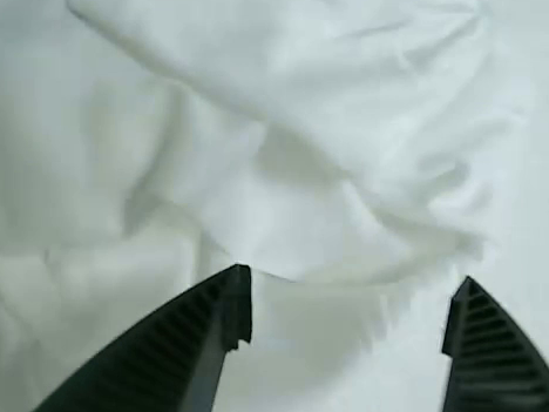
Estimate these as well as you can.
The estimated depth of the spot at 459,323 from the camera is 10.8 cm.
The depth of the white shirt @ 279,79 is 17.3 cm.
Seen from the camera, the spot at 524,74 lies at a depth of 17.2 cm.
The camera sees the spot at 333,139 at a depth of 17.5 cm.
